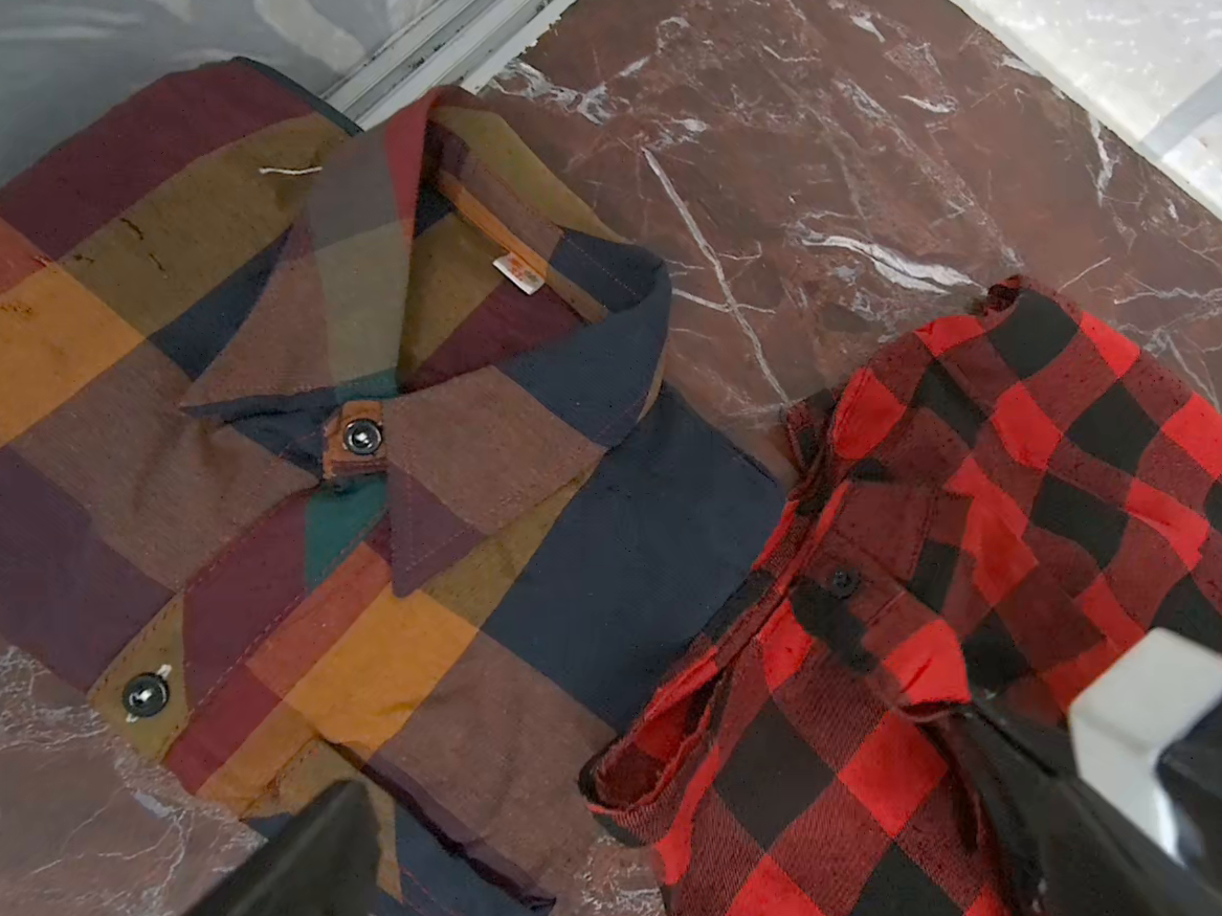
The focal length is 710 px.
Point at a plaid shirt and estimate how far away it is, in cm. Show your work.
Position in the image: (333, 492)
Endpoints: (20, 178), (637, 708)
Size in the image = sqrt((637 - 20)^2 + (708 - 178)^2) = 813 px
Actual size: about 27.3 cm
Depth = focal length * actual size / size in the image = 710 * 27.3 / 813 = 23.8 cm
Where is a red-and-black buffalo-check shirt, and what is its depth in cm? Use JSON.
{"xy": [1031, 506], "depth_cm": 33.7}
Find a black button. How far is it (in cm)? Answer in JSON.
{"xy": [145, 697], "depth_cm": 22.0}
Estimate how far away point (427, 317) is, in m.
0.277
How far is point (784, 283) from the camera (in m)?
0.360
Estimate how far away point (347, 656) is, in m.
0.235
